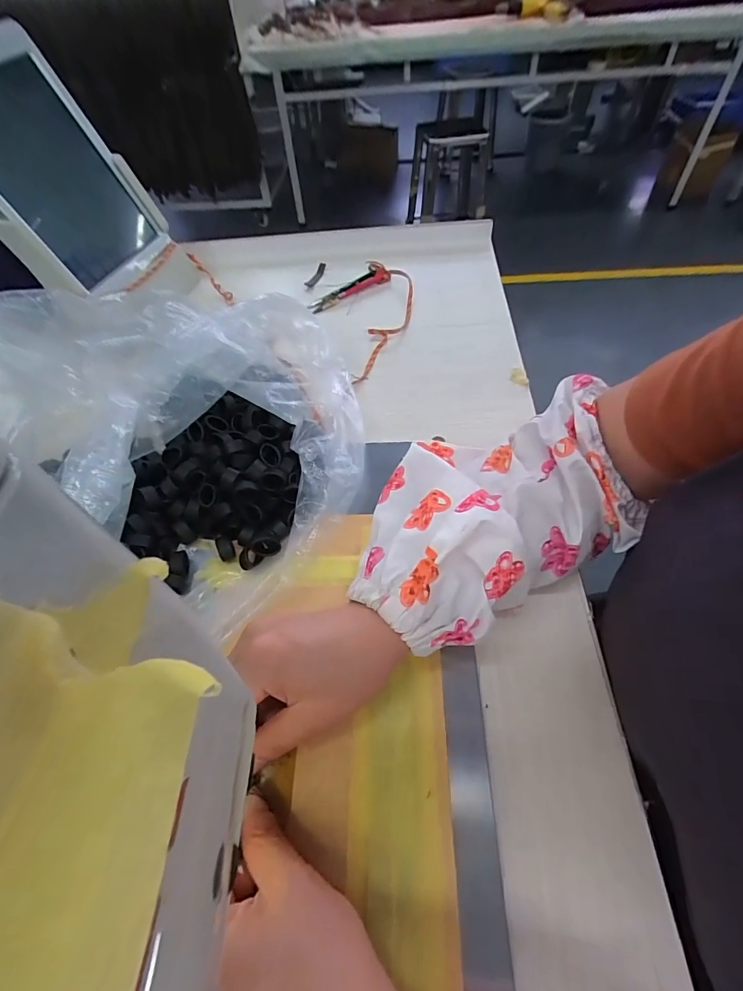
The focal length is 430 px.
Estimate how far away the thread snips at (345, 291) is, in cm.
51.7
